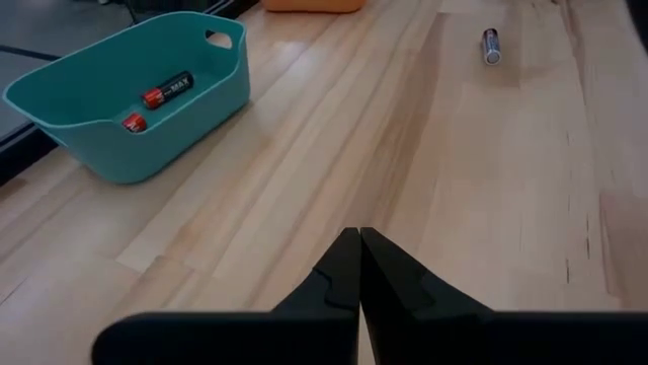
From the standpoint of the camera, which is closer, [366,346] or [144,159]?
[366,346]

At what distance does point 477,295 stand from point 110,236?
0.212 metres

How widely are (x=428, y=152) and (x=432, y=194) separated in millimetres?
39

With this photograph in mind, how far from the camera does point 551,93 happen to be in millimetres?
266

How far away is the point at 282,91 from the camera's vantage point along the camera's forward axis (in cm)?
29.7

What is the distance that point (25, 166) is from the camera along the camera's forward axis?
0.817 feet

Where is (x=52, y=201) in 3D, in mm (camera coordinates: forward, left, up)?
(224, 190, -11)

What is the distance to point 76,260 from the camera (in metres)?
0.191

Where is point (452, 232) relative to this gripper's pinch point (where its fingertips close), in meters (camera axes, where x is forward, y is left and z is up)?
(0.075, -0.061, -0.007)

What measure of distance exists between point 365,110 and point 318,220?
116 millimetres

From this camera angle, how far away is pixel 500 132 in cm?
23.9

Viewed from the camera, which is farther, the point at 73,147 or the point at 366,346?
the point at 73,147

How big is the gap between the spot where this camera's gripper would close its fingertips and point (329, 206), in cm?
9.5

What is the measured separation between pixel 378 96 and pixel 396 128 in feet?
0.149

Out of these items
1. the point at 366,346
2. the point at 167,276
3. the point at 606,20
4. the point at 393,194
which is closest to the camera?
the point at 366,346

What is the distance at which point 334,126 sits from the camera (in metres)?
0.258

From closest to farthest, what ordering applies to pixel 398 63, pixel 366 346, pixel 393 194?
pixel 366 346
pixel 393 194
pixel 398 63

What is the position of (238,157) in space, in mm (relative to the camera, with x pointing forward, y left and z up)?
(241, 64, 21)

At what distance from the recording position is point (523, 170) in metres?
0.212

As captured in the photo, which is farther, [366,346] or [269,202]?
[269,202]

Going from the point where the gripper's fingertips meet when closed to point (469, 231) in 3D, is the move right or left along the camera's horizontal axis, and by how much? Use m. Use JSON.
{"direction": "right", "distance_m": 0.071}

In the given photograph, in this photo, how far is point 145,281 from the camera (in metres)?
0.178

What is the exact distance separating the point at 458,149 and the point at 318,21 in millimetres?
263

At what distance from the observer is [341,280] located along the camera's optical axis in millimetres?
68

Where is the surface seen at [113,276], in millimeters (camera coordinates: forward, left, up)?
(181, 119, -51)

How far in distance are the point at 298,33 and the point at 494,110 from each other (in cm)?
23.7

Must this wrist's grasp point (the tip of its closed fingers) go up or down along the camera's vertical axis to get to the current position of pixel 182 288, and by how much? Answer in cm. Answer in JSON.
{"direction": "down", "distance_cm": 3.6}
